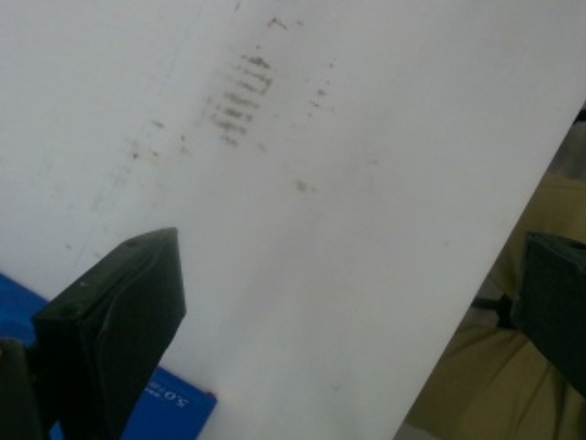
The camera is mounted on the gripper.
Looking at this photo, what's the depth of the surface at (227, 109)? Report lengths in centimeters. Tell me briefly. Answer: Estimated at 32.1 centimetres.
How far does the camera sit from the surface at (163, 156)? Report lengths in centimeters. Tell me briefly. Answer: Looks like 32.7 centimetres.
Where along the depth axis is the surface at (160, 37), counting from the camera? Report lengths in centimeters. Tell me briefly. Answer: Close to 32.4 centimetres.
